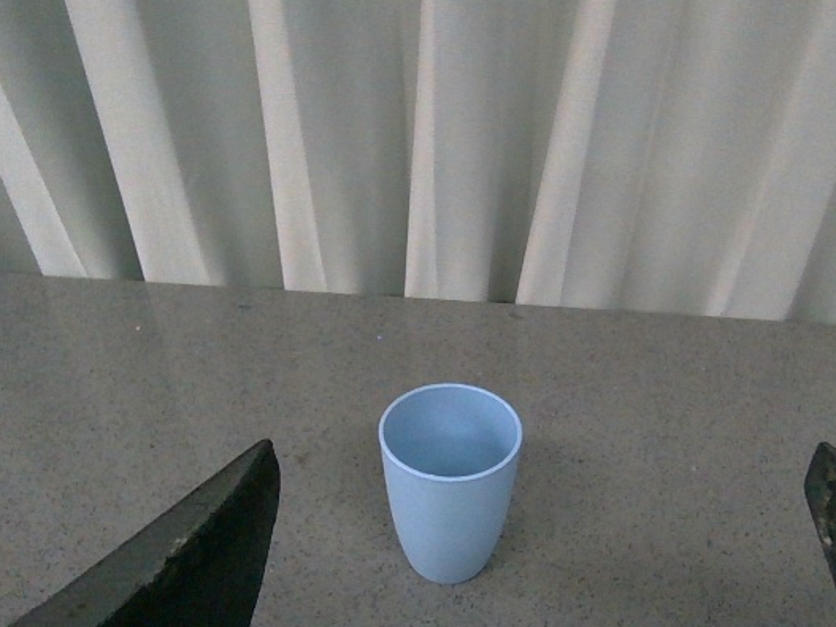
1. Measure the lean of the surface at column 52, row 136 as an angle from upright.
1°
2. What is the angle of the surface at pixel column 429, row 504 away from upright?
7°
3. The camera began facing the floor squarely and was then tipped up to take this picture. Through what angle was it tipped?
60°
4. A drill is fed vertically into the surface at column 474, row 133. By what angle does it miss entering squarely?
86°
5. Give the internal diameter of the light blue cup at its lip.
7.5 cm
